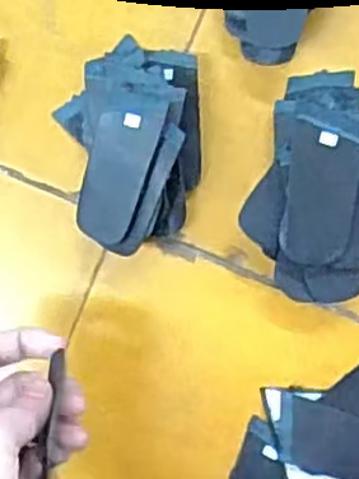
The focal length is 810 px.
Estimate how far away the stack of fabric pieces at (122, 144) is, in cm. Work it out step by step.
Endpoints: (127, 36), (127, 255)
True size ≈ 10.9 cm
Size in pixels = 255 − 36 = 219 px
Depth = focal length × true size / size in pixels = 810 × 10.9 / 219 = 40.3 cm
